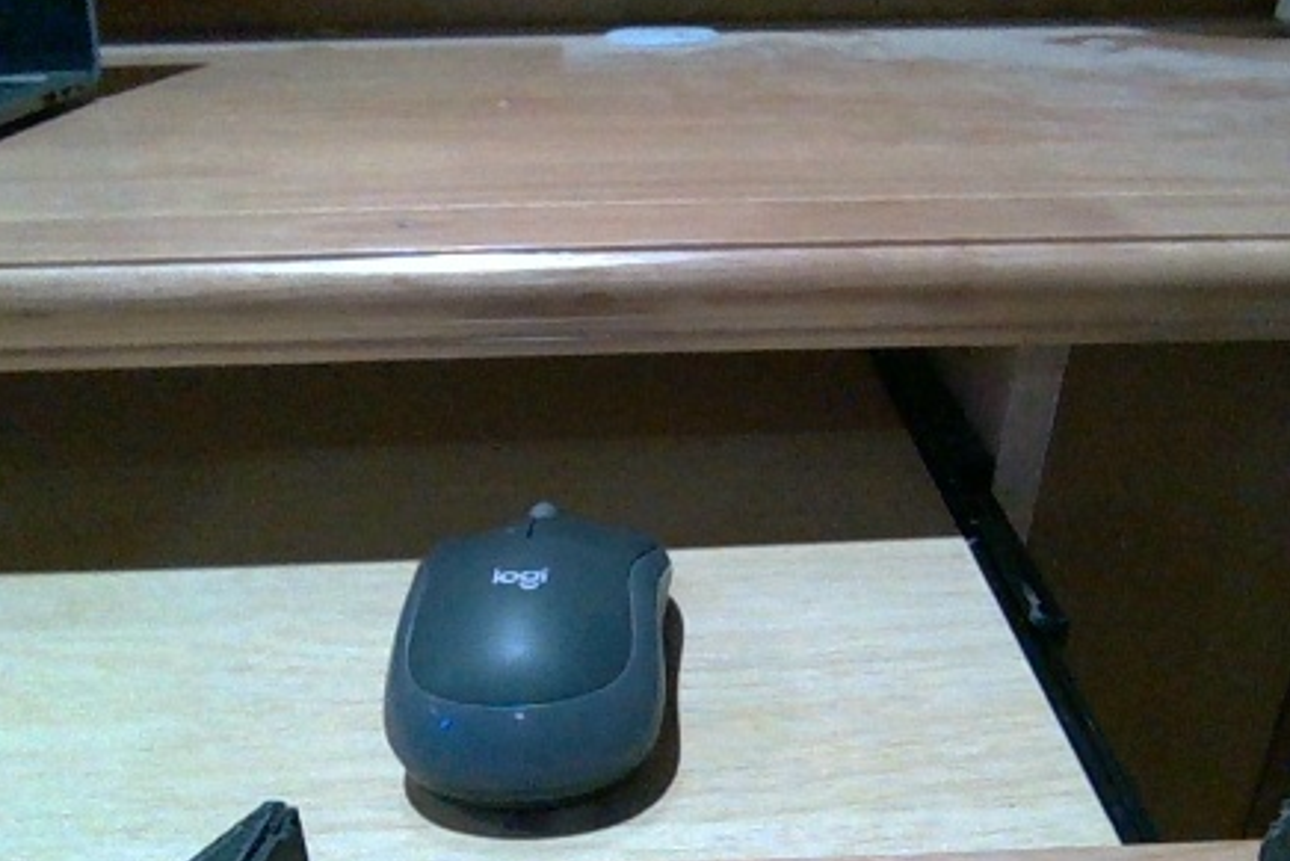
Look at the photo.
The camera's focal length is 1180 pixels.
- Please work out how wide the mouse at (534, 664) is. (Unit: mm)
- 55 millimeters.
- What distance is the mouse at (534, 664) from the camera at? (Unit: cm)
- 22.6 centimeters.
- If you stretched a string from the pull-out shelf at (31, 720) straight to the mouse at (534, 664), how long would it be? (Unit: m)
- 0.124 meters.
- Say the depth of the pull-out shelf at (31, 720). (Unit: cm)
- 26.2 centimeters.
